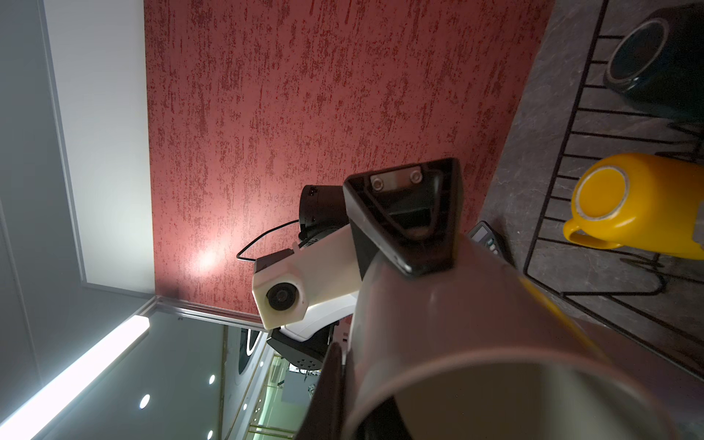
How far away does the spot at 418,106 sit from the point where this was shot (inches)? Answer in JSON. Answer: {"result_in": 25.7}
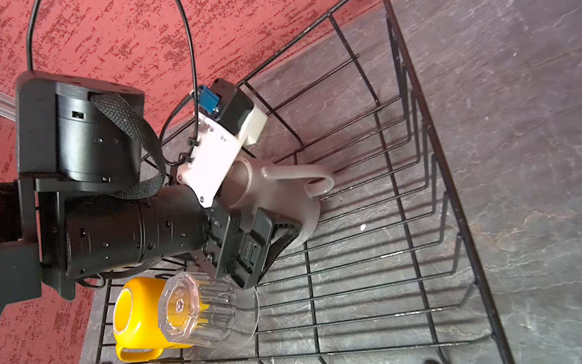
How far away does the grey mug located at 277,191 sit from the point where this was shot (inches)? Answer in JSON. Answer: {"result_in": 11.7}
